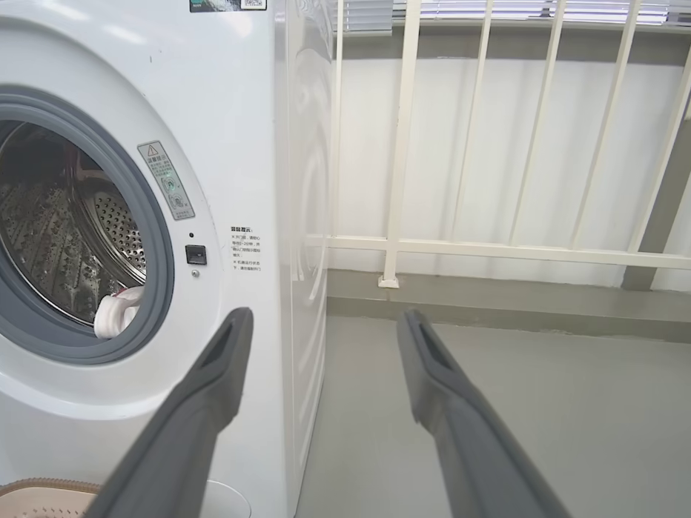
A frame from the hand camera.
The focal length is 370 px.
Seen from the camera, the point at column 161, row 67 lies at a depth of 12.4 in.
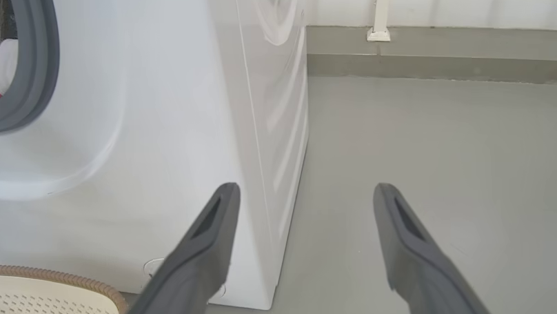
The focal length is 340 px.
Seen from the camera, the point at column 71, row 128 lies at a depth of 13.0 in.
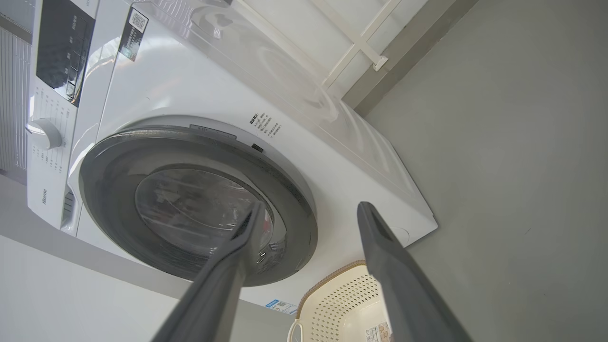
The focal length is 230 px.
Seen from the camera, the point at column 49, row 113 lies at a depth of 15.0 in.
